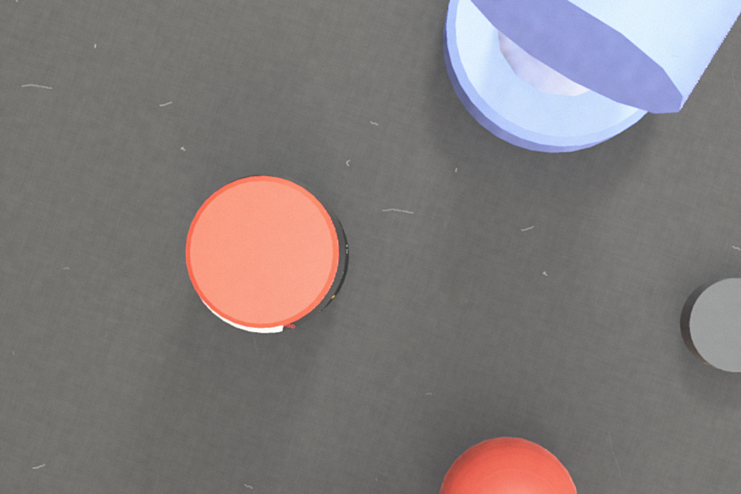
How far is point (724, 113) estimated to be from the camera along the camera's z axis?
550mm

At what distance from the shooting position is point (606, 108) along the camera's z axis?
0.52 metres

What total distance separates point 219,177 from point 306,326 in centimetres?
8.4

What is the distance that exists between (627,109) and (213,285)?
20.9cm

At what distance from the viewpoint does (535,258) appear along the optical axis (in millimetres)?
549

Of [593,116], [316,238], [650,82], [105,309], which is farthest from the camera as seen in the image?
[105,309]

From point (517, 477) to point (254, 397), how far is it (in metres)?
0.14

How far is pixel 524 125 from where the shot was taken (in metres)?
0.52

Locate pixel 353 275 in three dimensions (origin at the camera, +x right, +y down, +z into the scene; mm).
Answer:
(-9, 14, 549)

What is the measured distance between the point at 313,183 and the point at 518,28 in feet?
0.61

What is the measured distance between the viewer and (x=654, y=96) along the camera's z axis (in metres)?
0.37

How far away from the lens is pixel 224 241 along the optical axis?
0.45 meters

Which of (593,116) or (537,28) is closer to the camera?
(537,28)

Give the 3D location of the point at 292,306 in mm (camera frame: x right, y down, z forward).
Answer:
(-31, 24, 449)

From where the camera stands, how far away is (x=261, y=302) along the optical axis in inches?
17.67

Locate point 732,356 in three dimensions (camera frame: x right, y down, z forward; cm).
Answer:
(17.1, 5.2, 53.1)

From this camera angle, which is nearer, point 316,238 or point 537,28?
point 537,28

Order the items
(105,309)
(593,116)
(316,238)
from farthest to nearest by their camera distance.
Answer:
1. (105,309)
2. (593,116)
3. (316,238)

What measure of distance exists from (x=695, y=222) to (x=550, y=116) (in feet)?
0.32

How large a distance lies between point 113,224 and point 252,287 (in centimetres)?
13.1

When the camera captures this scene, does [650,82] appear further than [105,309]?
No

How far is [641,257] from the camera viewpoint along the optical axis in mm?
549

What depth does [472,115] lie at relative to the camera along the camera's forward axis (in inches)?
21.43
